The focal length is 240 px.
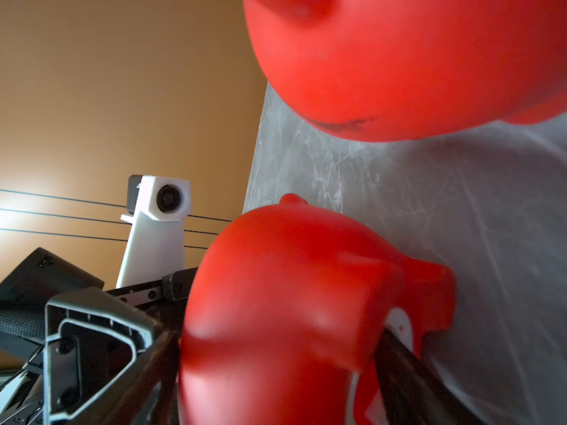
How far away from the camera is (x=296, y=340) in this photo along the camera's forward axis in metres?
0.07

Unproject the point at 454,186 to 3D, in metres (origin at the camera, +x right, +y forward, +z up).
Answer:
(0.075, 0.106, 0.011)

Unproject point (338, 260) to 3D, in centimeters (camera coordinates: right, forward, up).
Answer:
(1.7, 7.3, -1.3)

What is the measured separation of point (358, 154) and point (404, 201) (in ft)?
0.18

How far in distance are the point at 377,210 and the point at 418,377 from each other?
9.0 centimetres

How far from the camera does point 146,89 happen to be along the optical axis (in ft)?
1.44

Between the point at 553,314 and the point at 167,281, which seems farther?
the point at 167,281

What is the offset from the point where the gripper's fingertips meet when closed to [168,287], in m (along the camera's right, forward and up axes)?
(-0.084, 0.079, -0.002)

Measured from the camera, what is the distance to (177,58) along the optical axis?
1.439 feet

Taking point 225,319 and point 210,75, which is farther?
point 210,75

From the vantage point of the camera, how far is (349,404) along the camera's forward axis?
0.07 metres

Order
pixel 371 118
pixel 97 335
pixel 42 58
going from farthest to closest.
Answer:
pixel 42 58 > pixel 97 335 > pixel 371 118

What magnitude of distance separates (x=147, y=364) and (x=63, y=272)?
0.600 feet

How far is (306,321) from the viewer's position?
0.07m

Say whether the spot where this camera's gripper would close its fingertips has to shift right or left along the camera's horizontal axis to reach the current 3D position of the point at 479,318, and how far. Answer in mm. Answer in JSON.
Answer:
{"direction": "right", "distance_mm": 75}

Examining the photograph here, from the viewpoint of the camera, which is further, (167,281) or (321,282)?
(167,281)

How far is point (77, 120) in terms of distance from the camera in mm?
424

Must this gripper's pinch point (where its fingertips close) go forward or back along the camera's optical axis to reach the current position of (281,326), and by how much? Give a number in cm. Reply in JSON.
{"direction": "back", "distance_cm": 2.7}

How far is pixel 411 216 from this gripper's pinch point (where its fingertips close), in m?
0.09

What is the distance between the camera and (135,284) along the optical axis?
17.8cm

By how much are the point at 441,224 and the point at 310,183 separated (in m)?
0.14

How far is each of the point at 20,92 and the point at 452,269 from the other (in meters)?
0.63

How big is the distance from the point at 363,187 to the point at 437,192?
5.2cm

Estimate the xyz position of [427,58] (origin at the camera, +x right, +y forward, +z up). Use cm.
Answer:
(3.0, 4.9, 3.0)

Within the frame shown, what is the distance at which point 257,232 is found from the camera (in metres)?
0.08

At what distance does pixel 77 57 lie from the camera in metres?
0.40

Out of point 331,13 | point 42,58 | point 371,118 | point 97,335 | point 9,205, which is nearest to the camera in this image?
point 331,13
